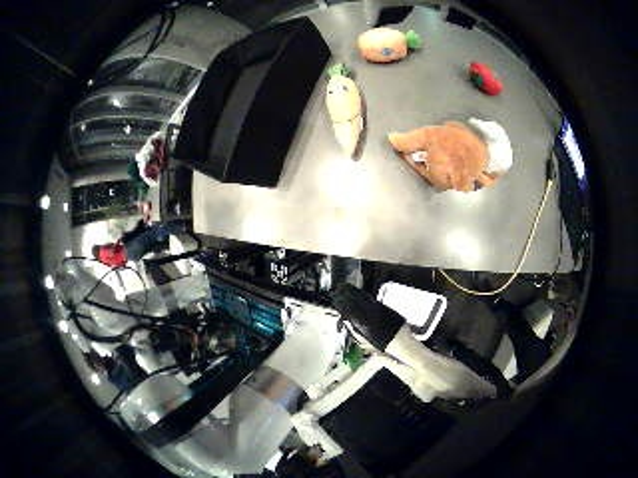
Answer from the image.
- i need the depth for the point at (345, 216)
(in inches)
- 10.9 in
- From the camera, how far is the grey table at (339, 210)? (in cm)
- 28.1 cm
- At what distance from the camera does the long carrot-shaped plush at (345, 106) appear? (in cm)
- 19.3 cm
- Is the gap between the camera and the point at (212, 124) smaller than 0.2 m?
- No
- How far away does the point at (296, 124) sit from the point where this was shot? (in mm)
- 280 mm
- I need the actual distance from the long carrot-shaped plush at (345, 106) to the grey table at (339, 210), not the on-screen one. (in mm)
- 184 mm
